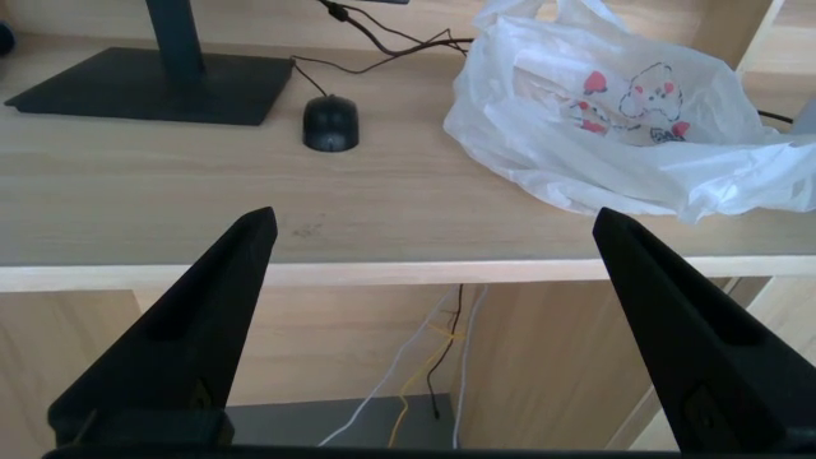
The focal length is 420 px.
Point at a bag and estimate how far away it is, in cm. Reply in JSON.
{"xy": [612, 109], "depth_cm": 47.5}
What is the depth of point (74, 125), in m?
0.377
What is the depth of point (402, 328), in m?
1.005
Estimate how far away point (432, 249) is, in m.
0.269
